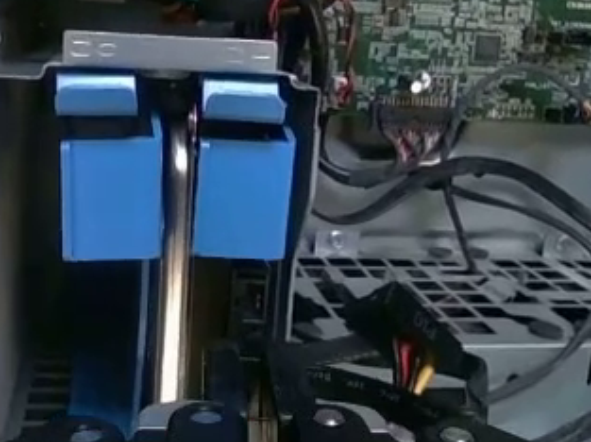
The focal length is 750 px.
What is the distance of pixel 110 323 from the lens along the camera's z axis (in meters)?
0.282

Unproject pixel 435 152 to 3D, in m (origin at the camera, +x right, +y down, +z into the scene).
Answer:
(0.057, -0.029, 0.317)

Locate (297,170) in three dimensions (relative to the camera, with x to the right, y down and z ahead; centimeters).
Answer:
(0.0, -1.1, 16.7)

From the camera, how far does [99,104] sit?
14.5 centimetres

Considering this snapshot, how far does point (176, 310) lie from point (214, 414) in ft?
0.190

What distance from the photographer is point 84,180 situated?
150 millimetres

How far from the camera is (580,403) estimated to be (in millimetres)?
267

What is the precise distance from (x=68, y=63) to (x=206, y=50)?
1.11 inches

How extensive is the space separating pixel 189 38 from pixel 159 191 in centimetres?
3.3

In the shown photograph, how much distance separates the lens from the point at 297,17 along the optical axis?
23.7cm

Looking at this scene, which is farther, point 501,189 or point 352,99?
point 501,189

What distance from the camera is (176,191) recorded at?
0.164m

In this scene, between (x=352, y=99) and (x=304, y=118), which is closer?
(x=304, y=118)

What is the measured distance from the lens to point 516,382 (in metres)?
0.259

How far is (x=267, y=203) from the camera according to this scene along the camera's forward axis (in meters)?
0.163

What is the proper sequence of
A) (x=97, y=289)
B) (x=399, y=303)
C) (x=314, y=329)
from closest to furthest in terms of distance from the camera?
(x=399, y=303) → (x=314, y=329) → (x=97, y=289)

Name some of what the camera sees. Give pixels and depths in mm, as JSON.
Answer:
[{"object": "disk", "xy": [242, 199], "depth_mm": 161}]

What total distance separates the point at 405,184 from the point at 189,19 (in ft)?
0.421
